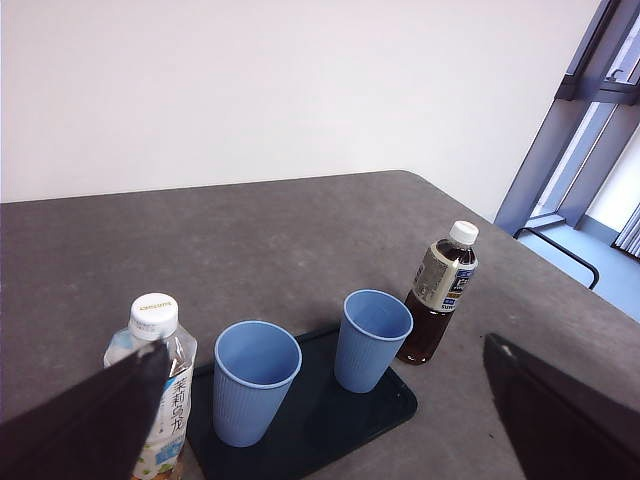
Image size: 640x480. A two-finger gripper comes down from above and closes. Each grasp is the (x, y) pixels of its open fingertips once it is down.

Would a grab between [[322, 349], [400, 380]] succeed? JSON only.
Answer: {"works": false, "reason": "slips"}

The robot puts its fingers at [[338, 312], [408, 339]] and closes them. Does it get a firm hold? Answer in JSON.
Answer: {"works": true}

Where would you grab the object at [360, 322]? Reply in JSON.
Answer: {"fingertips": [[336, 316], [406, 346]]}

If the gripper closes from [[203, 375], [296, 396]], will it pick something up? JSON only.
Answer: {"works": true}

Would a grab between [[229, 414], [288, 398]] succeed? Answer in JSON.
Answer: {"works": false, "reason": "finger_hits_object"}

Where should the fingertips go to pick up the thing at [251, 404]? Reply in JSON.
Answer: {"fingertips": [[209, 361], [299, 380]]}

